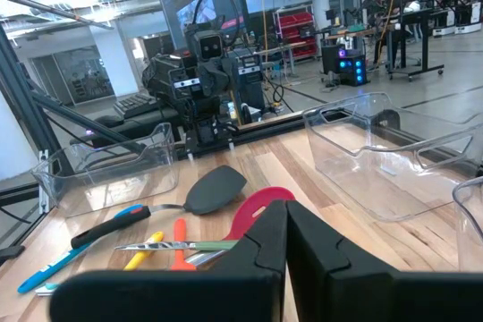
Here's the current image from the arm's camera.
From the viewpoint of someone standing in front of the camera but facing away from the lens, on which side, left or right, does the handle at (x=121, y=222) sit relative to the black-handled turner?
Left
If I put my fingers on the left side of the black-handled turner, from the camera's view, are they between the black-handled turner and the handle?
Yes
